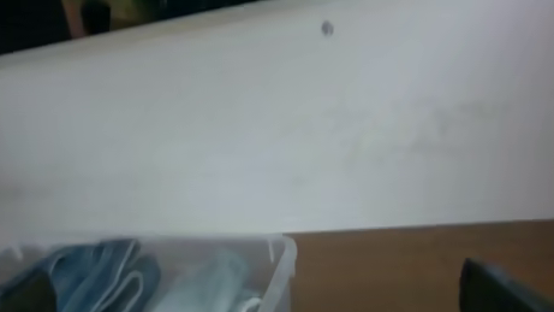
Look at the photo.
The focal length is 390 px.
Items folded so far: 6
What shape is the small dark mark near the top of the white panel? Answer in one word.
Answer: Round
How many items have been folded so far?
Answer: So far, 6 items have been folded.
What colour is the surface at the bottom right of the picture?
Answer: Brown
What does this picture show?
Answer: A blurry close view of a translucent plastic container holding folded blue fabric, next to a brown surface with a broad white panel behind.
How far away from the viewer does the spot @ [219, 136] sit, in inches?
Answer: 26.3
